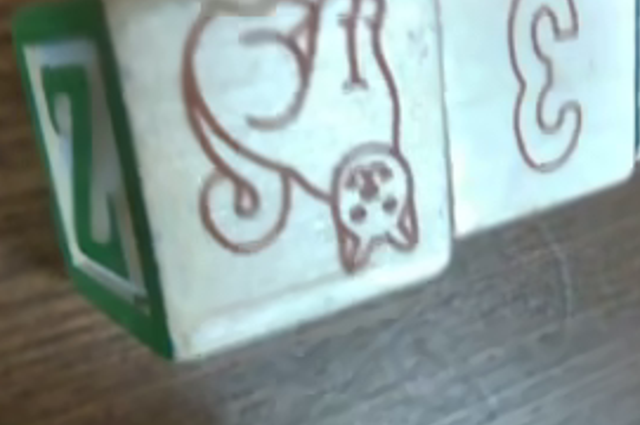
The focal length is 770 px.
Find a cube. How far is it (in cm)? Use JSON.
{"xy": [234, 88], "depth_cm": 5.9}
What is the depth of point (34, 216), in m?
0.082
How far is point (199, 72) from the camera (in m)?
0.057
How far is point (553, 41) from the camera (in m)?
0.078
